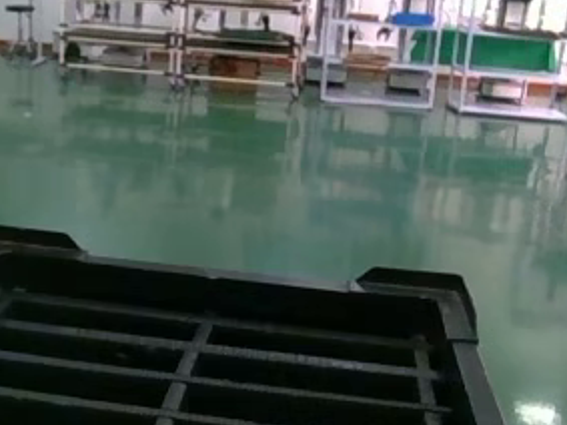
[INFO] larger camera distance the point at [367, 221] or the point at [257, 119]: the point at [257, 119]
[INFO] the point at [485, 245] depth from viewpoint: 3.31m
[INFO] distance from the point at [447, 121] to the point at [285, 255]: 2.82m
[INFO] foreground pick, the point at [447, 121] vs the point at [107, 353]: the point at [107, 353]
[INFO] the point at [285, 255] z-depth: 2.93m
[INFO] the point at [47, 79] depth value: 5.63m
